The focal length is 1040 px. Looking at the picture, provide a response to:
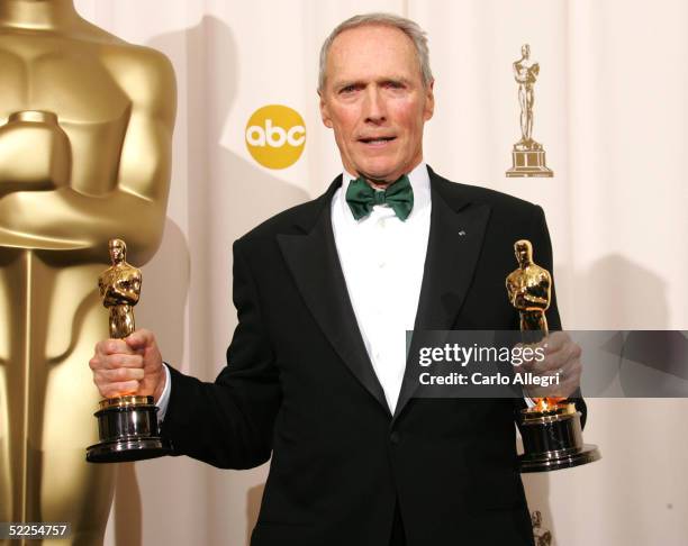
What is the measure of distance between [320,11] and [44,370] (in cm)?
132

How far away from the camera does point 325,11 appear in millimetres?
2930

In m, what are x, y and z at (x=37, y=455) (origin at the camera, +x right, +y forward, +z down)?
(-0.65, 2.19, 0.39)

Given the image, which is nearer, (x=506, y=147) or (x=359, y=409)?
(x=359, y=409)

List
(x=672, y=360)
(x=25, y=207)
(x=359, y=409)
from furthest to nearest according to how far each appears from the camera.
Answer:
(x=672, y=360)
(x=25, y=207)
(x=359, y=409)

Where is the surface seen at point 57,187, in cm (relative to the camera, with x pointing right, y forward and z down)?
(-61, 222, -18)

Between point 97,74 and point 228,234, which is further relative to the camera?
point 228,234

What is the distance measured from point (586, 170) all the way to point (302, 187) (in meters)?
0.79

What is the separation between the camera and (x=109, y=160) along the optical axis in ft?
7.63

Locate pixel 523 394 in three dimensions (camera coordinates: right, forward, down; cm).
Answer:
(30, 174, 20)

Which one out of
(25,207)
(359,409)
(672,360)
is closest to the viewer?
(359,409)

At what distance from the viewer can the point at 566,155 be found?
2.89 metres

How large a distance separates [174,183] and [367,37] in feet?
3.78

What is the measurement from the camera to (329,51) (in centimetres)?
195

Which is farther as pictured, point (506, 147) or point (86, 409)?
point (506, 147)

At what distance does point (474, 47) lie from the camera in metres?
2.91

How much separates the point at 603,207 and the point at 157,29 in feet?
4.40

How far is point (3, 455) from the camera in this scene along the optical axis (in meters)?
2.18

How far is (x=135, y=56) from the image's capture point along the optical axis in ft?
7.95

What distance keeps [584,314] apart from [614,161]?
0.43 m

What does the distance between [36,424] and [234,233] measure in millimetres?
895

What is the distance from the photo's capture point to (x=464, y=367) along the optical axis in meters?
1.74

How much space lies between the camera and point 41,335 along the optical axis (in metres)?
2.22
